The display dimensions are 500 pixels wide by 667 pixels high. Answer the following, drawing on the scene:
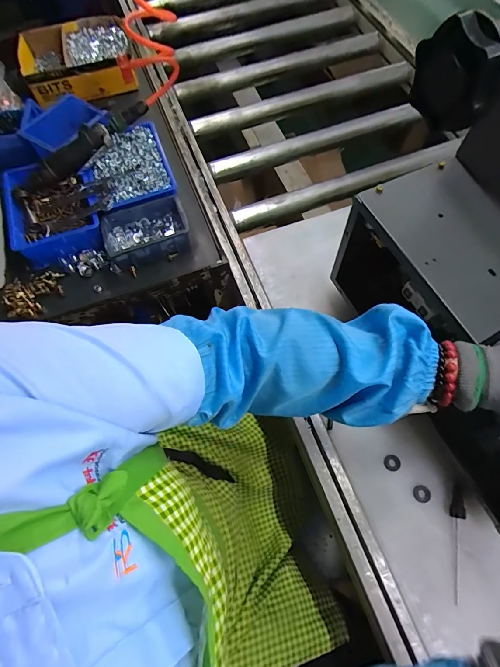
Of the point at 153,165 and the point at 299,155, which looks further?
the point at 299,155

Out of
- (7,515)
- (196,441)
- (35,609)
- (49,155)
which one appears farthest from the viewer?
(49,155)

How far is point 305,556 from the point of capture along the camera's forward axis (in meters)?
0.640

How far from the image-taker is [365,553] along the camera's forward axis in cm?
45.9

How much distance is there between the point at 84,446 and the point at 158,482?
0.082 m

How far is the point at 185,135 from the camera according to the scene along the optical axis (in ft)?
2.656

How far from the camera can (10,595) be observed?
14.5cm

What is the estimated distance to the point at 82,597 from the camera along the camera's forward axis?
180 mm

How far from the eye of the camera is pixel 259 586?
0.554 metres

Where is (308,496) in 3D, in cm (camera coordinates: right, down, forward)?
(11.5, 32.2, 69.3)

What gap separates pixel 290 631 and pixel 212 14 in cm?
151.6

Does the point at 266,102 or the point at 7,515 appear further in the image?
the point at 266,102

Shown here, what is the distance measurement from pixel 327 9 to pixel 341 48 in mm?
228

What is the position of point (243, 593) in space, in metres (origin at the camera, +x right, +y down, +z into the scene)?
(-0.010, 0.389, 0.524)

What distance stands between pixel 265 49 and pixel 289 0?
20.8 cm

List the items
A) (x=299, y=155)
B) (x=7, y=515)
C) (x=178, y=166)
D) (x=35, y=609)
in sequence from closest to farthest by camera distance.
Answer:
(x=35, y=609)
(x=7, y=515)
(x=299, y=155)
(x=178, y=166)

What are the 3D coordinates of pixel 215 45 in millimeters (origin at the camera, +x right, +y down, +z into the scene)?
(-96, -810, 984)

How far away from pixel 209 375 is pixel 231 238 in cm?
42.8

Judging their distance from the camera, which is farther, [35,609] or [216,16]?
[216,16]

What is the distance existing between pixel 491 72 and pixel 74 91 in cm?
91.7

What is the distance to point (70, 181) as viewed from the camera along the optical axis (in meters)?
0.661

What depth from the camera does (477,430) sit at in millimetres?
485

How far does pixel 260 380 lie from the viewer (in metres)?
0.308
